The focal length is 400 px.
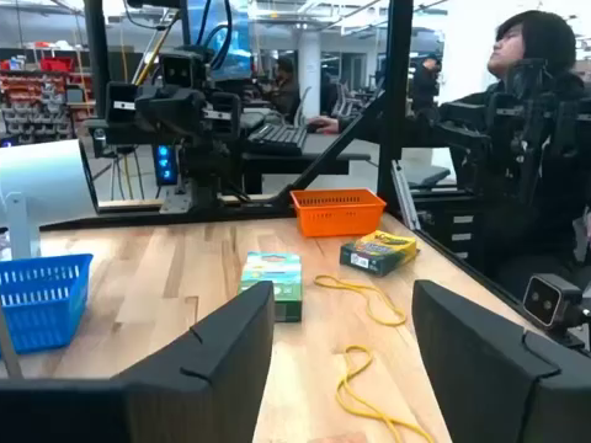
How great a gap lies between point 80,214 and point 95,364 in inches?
9.62

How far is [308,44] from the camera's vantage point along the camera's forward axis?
3.403m

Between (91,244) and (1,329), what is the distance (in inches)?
14.18

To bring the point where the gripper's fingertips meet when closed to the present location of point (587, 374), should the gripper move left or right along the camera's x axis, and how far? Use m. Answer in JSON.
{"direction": "right", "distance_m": 0.030}

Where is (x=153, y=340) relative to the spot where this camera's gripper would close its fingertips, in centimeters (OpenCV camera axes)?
(-15.9, 10.1, 30.1)

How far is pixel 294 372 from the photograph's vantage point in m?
0.362

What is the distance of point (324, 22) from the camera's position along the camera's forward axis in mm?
3348

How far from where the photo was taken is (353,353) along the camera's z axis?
0.386 m

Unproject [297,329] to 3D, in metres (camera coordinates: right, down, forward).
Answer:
(0.002, 0.115, 0.426)

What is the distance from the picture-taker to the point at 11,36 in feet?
12.448

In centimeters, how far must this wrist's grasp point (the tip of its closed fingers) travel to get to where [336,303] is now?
37.8

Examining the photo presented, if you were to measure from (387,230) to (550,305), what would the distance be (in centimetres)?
33.8

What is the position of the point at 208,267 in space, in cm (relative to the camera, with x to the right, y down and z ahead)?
(-12.3, 6.6, 57.4)

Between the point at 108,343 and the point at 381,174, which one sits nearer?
the point at 108,343

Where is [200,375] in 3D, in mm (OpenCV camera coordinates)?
(-14, 22, 58)

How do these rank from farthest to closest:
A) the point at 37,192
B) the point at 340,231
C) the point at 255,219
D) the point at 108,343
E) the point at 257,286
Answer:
the point at 255,219 → the point at 340,231 → the point at 37,192 → the point at 108,343 → the point at 257,286

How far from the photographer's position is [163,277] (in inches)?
21.44

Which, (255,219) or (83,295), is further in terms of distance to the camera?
(255,219)

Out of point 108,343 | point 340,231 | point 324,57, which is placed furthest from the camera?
point 324,57

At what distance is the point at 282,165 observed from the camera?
3.712 feet

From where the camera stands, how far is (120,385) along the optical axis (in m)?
0.035

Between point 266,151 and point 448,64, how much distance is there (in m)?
2.795

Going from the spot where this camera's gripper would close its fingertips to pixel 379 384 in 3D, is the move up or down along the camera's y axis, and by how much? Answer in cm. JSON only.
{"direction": "down", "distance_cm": 12.3}

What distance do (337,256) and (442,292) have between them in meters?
0.517

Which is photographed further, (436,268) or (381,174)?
(381,174)

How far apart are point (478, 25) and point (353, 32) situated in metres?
0.985

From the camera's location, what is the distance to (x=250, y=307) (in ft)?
0.284
